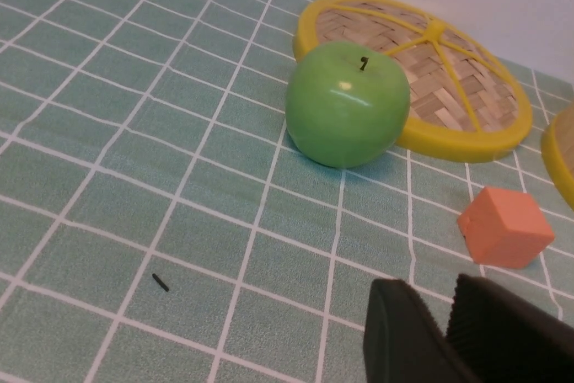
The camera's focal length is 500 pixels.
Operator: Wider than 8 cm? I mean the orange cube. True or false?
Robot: False.
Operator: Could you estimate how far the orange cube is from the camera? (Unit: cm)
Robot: Approximately 29.0 cm.
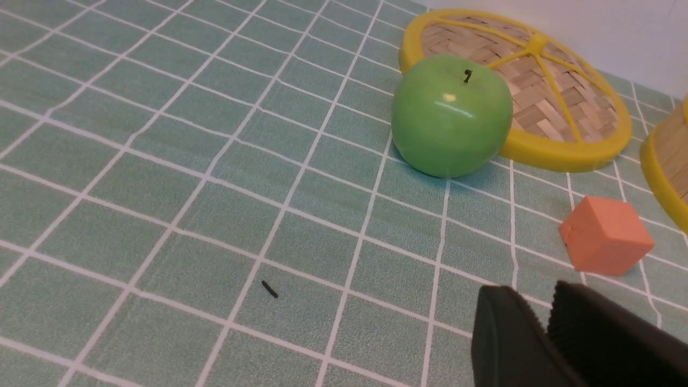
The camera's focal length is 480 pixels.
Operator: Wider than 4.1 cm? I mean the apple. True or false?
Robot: True.
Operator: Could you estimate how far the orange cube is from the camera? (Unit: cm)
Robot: Approximately 29.3 cm.
